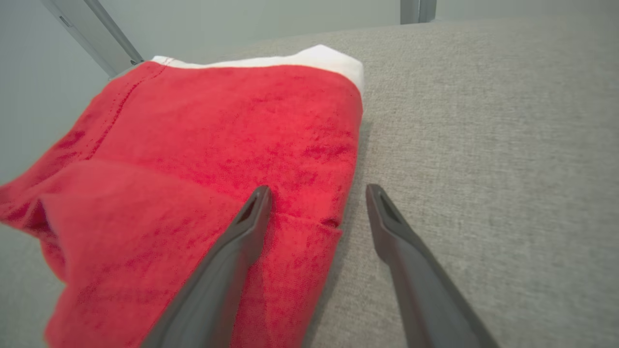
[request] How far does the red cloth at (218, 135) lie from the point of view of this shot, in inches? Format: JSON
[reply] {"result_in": 5.2}
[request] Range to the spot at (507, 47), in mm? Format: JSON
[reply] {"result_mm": 163}
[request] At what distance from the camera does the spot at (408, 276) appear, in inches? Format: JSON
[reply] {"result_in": 2.7}
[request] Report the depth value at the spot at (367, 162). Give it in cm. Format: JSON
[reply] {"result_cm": 13.1}
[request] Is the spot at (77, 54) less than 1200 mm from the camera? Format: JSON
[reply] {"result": true}
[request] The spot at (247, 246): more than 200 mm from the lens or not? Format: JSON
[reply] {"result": false}
